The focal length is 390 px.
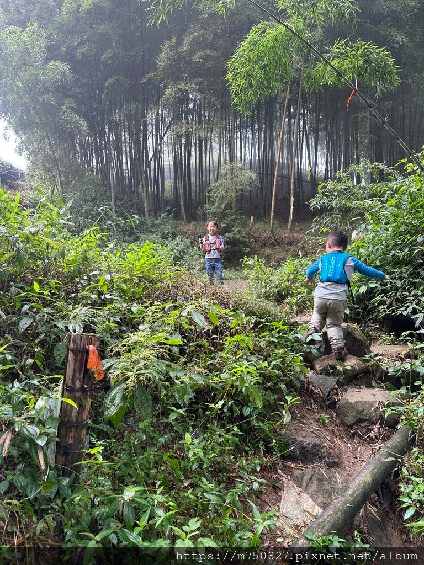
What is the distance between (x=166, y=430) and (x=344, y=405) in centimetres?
132

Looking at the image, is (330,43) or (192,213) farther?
(192,213)

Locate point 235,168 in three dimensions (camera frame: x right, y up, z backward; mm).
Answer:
(644, 3130, -10750)

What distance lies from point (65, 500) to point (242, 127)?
40.1 ft

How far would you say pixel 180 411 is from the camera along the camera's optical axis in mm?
1753

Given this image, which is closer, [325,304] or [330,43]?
[325,304]

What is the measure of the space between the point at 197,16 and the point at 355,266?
33.3 feet

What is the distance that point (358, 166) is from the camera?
4863 mm

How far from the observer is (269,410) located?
7.84 ft

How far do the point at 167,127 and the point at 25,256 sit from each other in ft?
34.6

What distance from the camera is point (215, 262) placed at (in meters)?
5.72

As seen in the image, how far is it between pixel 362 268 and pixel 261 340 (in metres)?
1.16

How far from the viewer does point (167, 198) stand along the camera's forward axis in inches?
527

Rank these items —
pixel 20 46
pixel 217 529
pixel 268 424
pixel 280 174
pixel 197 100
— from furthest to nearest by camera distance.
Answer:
pixel 280 174
pixel 197 100
pixel 20 46
pixel 268 424
pixel 217 529

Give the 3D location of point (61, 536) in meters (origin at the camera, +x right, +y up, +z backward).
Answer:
(-0.52, -0.87, -1.35)

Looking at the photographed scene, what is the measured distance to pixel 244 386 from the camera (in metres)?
1.99

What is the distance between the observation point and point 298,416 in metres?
2.53

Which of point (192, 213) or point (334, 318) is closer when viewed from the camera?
point (334, 318)

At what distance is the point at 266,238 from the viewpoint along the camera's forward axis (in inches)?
404

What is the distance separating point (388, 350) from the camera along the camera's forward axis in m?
3.19

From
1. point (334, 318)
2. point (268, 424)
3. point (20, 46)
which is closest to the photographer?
point (268, 424)

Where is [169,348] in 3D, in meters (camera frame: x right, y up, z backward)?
(-0.24, -0.38, -2.23)

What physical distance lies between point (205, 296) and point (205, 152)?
378 inches
